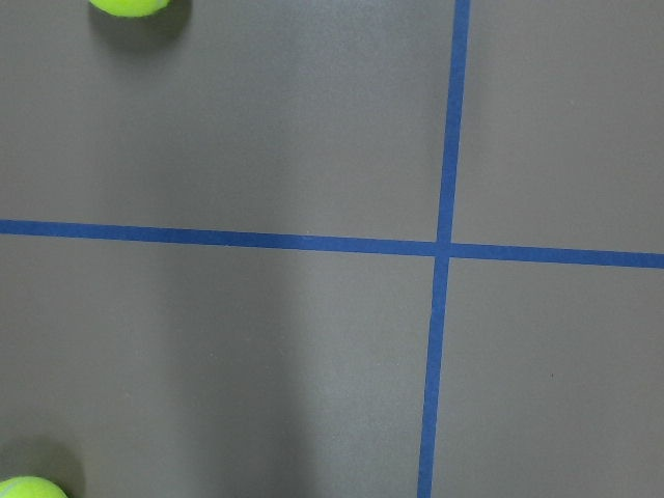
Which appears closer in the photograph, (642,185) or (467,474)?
(642,185)

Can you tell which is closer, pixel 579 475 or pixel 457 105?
pixel 457 105

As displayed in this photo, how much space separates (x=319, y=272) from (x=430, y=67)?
0.157m

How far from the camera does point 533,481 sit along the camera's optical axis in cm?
34.7

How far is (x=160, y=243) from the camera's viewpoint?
334 mm

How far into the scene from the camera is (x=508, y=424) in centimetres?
34.3

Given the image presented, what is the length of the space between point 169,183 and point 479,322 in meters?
0.236

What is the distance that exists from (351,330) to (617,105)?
236 mm

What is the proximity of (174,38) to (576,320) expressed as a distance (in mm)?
336

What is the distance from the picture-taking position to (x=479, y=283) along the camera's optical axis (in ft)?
1.092

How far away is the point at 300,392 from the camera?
0.343 metres

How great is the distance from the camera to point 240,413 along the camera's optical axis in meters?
0.345

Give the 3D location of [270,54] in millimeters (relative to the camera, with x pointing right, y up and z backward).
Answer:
(-42, 129, -321)

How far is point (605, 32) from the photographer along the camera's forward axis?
315 mm

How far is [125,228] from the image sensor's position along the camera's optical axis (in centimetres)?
33.3

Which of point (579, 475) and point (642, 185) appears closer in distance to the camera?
point (642, 185)

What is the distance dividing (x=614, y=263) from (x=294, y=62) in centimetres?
25.9

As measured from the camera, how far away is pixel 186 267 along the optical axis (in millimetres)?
335

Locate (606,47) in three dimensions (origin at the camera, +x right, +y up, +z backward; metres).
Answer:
(0.182, 0.133, -0.316)

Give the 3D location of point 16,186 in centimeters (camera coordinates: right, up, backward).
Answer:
(-22.0, 4.2, -33.1)

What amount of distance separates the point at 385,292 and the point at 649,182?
0.638ft
